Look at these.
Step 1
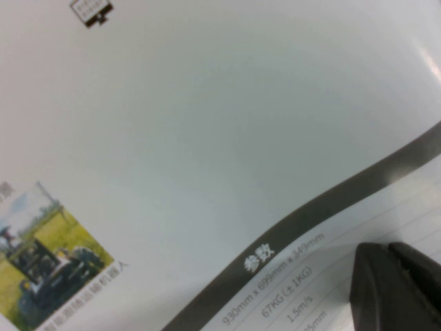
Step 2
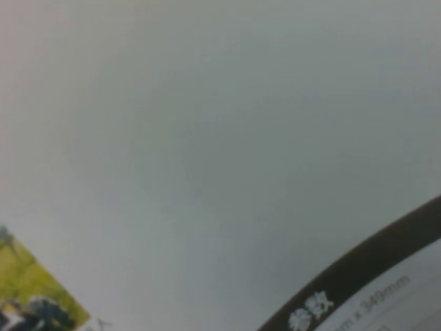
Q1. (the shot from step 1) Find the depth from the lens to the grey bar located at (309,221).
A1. 11.6 cm

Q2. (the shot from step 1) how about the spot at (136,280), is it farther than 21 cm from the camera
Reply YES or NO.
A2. NO

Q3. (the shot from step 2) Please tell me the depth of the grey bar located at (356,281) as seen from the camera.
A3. 11.4 cm

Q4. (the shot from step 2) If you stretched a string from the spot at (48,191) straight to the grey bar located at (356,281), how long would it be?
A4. 5.6 cm

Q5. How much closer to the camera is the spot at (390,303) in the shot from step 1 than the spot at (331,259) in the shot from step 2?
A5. 3.3 cm

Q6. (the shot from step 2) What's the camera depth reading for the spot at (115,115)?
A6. 10.7 cm

